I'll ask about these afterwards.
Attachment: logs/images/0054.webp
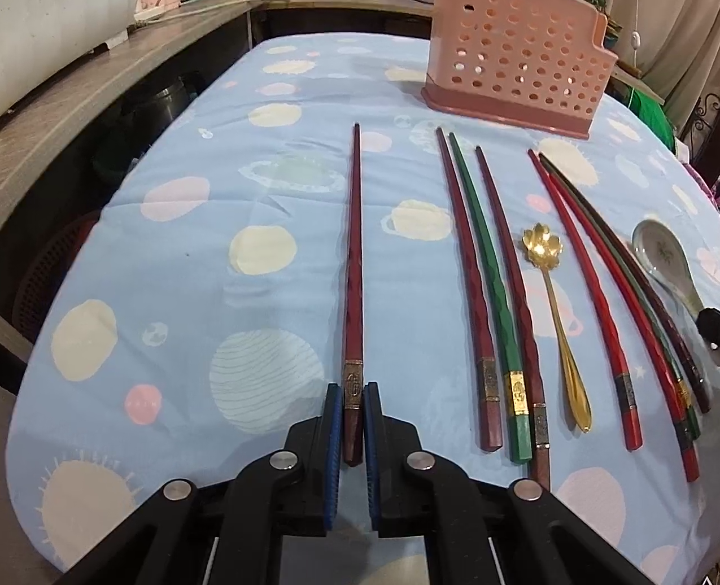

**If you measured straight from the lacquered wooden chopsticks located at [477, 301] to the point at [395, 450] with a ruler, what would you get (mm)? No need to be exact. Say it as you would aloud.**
ninety-nine millimetres

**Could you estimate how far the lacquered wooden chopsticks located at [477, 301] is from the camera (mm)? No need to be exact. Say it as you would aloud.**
one hundred sixty millimetres

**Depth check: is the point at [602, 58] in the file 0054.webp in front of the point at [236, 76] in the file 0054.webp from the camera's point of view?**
yes

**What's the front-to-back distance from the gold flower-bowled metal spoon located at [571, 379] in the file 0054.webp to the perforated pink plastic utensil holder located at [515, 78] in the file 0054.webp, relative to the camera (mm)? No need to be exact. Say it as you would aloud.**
one hundred ten millimetres

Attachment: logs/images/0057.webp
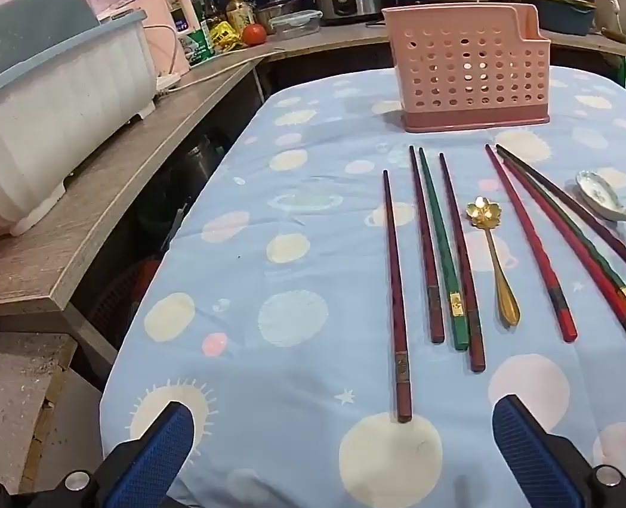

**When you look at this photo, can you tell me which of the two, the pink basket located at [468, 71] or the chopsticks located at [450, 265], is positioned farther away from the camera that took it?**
the pink basket

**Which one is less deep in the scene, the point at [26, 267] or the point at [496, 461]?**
the point at [496, 461]

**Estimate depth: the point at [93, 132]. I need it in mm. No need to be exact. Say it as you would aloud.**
four hundred twelve millimetres

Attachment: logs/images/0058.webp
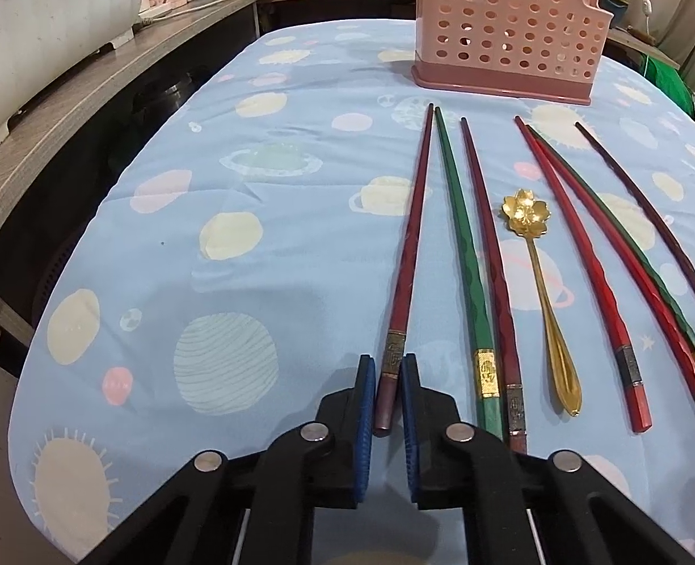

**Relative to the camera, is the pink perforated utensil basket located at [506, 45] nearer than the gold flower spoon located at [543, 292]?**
no

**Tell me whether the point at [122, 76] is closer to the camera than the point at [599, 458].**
no

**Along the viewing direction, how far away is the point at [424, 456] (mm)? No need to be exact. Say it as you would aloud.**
seventy-four millimetres

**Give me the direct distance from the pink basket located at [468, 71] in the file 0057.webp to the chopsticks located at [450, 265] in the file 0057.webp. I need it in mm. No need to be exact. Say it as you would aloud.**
two hundred forty-one millimetres

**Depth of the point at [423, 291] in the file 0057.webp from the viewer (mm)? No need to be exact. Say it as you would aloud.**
two hundred twenty-nine millimetres

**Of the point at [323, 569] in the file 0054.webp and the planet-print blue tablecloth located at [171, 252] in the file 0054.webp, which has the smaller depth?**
the point at [323, 569] in the file 0054.webp

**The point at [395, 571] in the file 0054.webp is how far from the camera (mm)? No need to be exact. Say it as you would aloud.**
ninety-four millimetres

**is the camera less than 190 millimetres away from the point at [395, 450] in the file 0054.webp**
yes

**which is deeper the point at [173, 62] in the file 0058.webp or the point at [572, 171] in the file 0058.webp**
the point at [173, 62] in the file 0058.webp

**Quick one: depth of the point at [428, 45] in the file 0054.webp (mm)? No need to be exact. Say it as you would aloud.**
four hundred forty-three millimetres

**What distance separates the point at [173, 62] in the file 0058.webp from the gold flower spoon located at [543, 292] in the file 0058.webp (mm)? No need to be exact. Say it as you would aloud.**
six hundred eighty-three millimetres

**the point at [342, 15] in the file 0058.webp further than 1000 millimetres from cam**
no

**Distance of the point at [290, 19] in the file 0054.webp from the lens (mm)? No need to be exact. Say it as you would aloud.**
six hundred thirty-six millimetres

